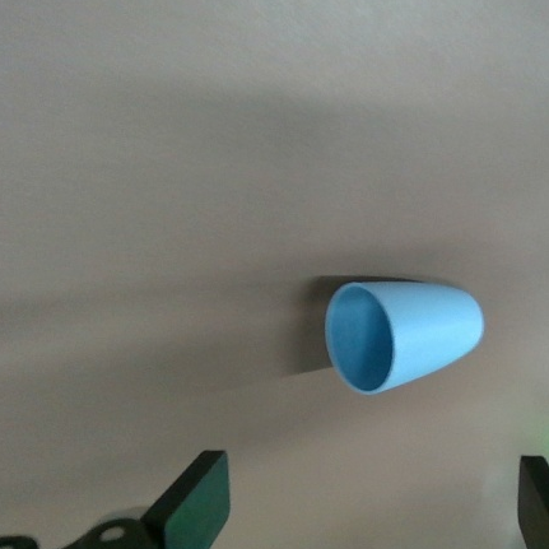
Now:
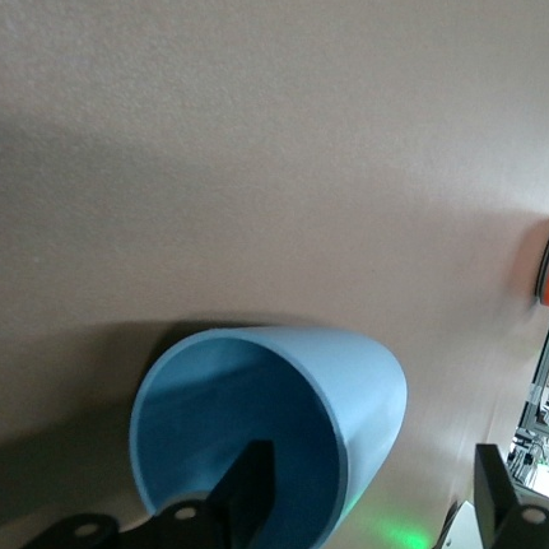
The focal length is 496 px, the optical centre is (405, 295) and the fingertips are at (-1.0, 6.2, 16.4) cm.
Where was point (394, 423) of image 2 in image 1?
[458, 347]
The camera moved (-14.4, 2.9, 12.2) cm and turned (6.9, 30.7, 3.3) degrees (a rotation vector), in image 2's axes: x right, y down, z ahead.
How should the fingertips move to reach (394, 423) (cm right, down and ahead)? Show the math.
Same point in image 1: (458, 347)
Lens distortion: small
With the camera's turn undone = (458, 347) rotated by (-6.9, -30.7, -3.3) degrees = (181, 423)
Disparity in x = 181 - 394 = -213 px
Pixels from centre = 181 - 405 = -224 px
Depth = (focal length * move right - pixels from centre * move ahead) / disparity = (496 * (-14.4) - (-224) * 12.2) / (-213) = (-7142.4 - (-2732.8)) / (-213) = -4409.6 / (-213) = 20.7 cm
Right of the camera = (x - centre x) * depth / focal length = (394 - 405) * 20.7 / 496 = -0.5 cm
Down from the camera = (y - centre y) * depth / focal length = (423 - 295) * 20.7 / 496 = 5.3 cm
Offset = (right, down, depth) - fingertips = (-0.5, 5.3, 20.7) - (-1.0, 6.2, 16.4) = (0.5, -0.9, 4.3) cm
Would closing now pinch that exact spot? no
